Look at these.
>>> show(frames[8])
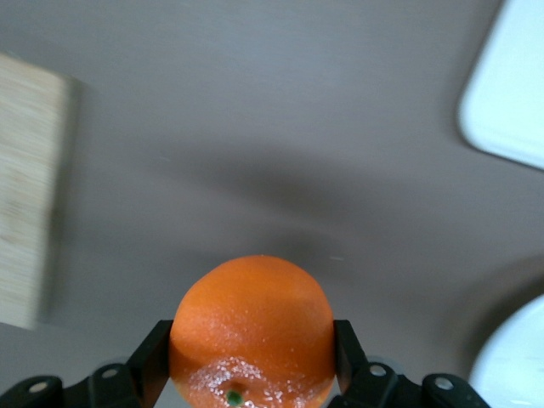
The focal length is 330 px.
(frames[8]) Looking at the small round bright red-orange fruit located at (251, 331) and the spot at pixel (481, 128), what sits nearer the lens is the small round bright red-orange fruit located at (251, 331).
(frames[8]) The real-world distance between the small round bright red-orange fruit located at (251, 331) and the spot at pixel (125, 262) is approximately 22.2 centimetres.
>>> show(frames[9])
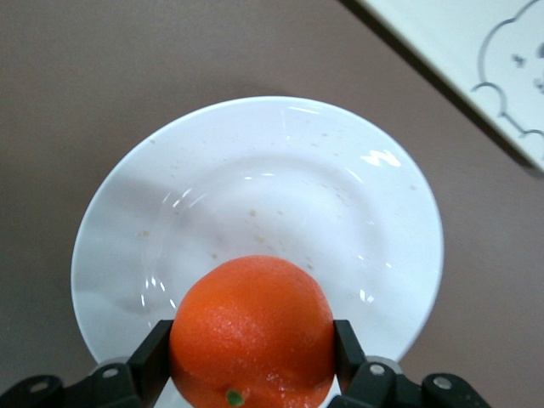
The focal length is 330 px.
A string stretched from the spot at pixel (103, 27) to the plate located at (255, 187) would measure 11.8 centimetres.
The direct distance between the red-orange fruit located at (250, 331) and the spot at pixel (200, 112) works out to 10.3 centimetres.
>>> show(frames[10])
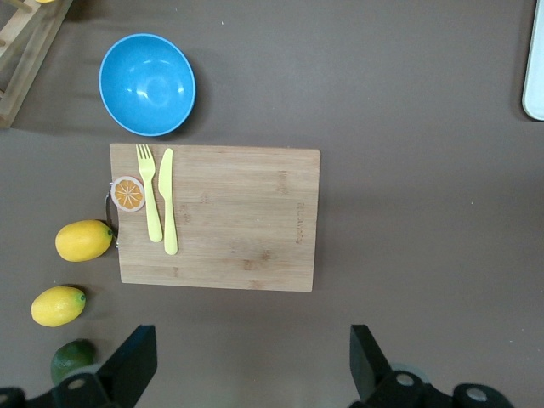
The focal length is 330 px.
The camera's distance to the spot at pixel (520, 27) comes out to 46.5 centimetres.
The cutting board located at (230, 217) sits 53.9 centimetres from the camera.
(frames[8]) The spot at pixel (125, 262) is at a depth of 30.9 centimetres.
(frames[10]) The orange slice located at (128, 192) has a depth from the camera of 53.1 centimetres.
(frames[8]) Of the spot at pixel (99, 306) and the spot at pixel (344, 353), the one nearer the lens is the spot at pixel (344, 353).
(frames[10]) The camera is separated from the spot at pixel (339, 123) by 50.5 centimetres.
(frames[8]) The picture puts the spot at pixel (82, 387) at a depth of 10.9 centimetres.
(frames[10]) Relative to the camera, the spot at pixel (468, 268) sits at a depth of 55.2 centimetres.
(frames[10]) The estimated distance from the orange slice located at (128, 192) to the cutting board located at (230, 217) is 17.0 centimetres.
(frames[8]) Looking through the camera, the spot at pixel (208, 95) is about 26.3 centimetres away.
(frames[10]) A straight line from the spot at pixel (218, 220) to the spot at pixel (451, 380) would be 51.8 centimetres long.
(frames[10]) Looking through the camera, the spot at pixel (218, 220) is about 54.1 centimetres away.
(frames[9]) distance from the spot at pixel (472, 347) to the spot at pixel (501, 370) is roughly 4.6 centimetres
